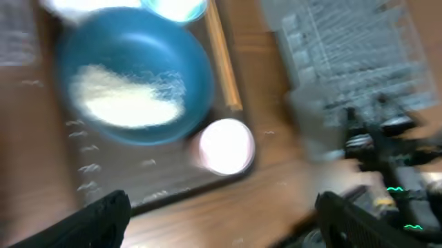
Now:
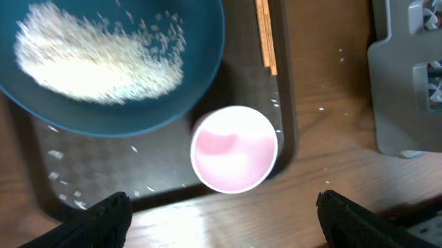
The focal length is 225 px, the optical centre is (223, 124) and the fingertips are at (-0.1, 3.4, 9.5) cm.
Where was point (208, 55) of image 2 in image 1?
[202, 96]
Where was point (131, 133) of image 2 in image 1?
[151, 143]
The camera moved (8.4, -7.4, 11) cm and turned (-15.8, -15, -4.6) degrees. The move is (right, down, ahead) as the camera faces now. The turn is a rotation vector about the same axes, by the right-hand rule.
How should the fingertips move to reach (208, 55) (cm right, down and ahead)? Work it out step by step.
Match in image 1: (202, 96)
Lens distortion: small
Without the rotation = (202, 96) rotated by (15.8, 15, 4.6) degrees = (268, 29)
Parallax in x = 268 − 208 = 60 px
Pixels from centre = 268 − 223 = 45 px
Depth = (focal length × move right − pixels from centre × move ahead) ÷ parallax = (225 × 8.4 − 45 × 11) ÷ 60 = (1890 − 495) ÷ 60 = 1395 ÷ 60 = 23.2 cm
Right of the camera = (x − centre x) × depth ÷ focal length = (208 − 223) × 23.2 ÷ 225 = -1.5 cm
Down from the camera = (y − centre y) × depth ÷ focal length = (55 − 124) × 23.2 ÷ 225 = -7.1 cm
From the fingertips = (right, down, depth) − fingertips = (-1.5, -7.1, 23.2) − (-0.1, 3.4, 9.5) = (-1.4, -10.5, 13.7) cm
If I closed now, would that point be between the fingertips? no
